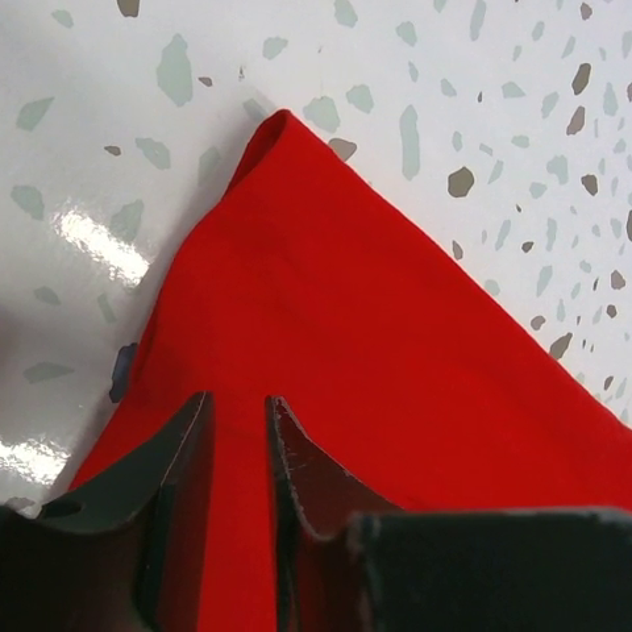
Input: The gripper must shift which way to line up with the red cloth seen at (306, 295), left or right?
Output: right
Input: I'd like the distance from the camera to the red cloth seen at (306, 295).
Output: 8.2 in
